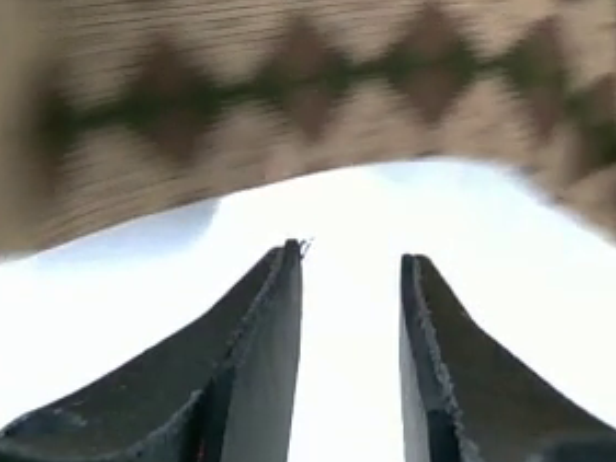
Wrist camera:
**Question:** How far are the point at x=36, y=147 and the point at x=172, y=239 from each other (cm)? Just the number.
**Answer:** 4.2

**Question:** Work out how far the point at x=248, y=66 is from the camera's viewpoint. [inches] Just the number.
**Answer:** 7.6

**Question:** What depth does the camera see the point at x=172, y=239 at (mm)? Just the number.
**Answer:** 213

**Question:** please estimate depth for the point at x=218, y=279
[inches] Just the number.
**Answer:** 8.6

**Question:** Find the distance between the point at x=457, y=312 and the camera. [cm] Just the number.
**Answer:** 11.2

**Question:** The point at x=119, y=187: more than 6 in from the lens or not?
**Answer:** Yes

